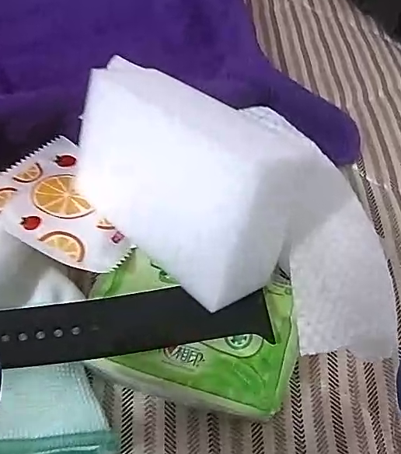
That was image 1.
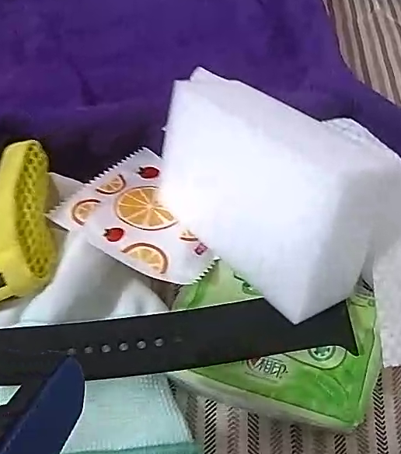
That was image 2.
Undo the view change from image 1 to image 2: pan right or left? right
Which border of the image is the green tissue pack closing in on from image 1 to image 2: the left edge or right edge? right edge
